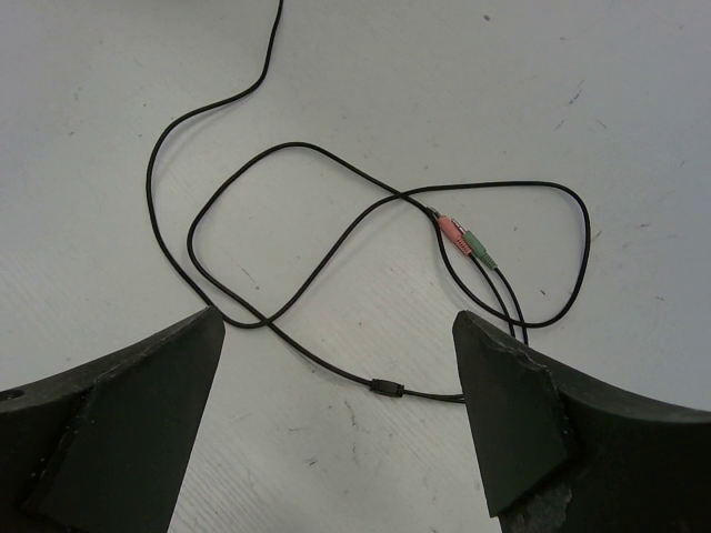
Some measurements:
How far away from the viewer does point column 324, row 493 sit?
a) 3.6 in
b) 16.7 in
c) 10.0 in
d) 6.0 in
c
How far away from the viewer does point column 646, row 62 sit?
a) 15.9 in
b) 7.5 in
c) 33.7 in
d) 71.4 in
a
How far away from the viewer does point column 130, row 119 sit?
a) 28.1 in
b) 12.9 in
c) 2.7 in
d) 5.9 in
b
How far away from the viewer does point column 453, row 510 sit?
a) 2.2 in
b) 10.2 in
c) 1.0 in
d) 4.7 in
b
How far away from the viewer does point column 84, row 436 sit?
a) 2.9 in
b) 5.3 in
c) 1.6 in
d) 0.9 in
a
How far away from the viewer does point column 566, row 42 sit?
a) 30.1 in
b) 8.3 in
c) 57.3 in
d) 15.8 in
d
